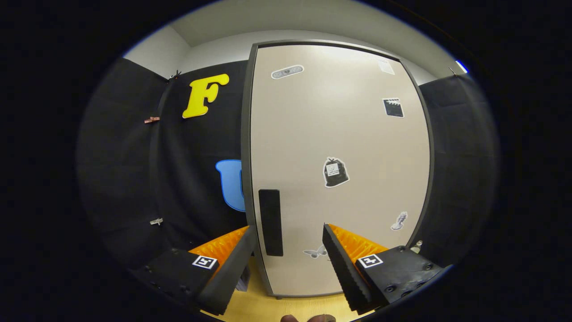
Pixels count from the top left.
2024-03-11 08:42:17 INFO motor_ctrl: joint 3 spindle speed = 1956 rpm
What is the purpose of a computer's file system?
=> A file system organises how data is stored on and retrieved from a storage device.
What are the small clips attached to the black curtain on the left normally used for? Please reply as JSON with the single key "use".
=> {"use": "holding fabric or other items in place"}
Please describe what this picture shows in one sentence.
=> A wide-angle view from a gripper with two orange-and-black fingers faces a light-coloured panel with a dark frame and several stickers, beside black curtains.
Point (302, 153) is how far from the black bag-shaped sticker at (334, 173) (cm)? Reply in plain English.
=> Roughly 5.6 centimetres.
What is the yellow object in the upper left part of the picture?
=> It is a yellow letter F.
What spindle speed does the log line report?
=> 1956 rpm
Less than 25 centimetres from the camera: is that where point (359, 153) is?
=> Yes
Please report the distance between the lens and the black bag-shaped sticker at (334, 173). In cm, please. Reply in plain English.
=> 20.1 centimetres or so.
